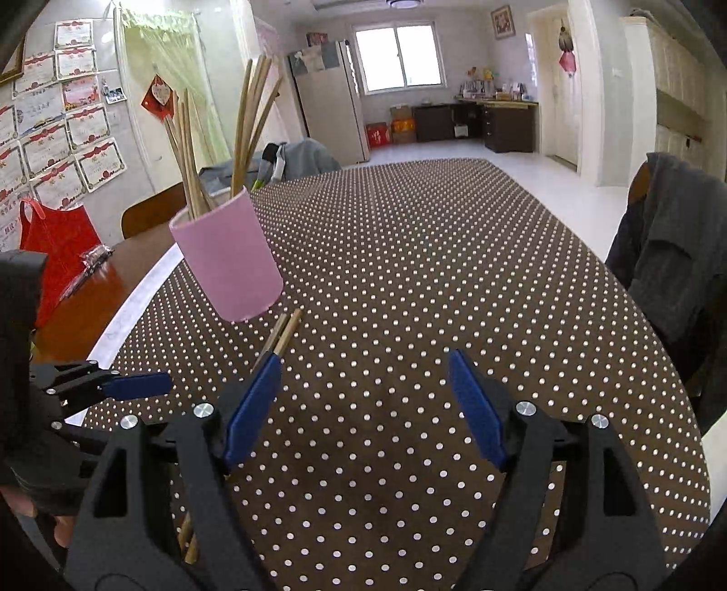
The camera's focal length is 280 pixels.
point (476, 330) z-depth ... 0.19 metres.
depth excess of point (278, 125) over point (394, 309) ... 1.89 metres.
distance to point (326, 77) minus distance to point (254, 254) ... 2.54 metres.
